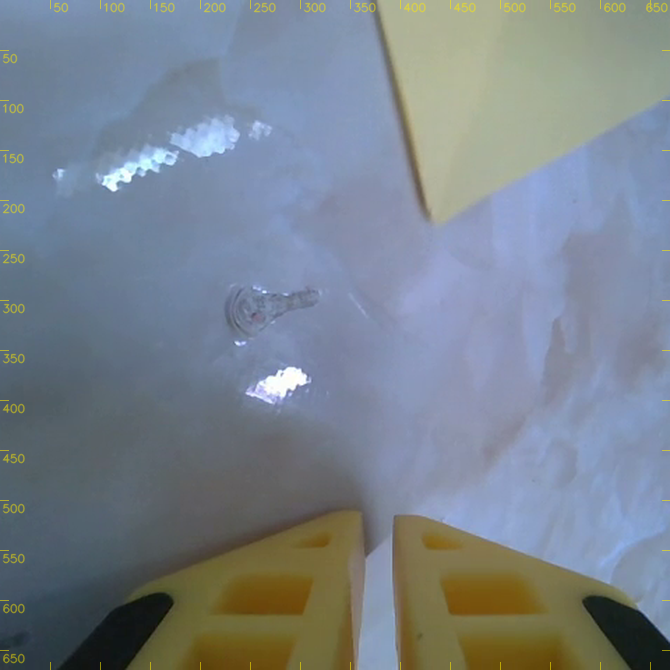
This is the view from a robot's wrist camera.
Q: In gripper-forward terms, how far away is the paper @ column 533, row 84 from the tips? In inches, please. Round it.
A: Approximately 2in
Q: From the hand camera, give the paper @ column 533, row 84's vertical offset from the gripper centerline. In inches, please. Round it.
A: Up by 3in
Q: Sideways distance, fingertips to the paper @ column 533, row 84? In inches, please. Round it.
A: Right by 1in
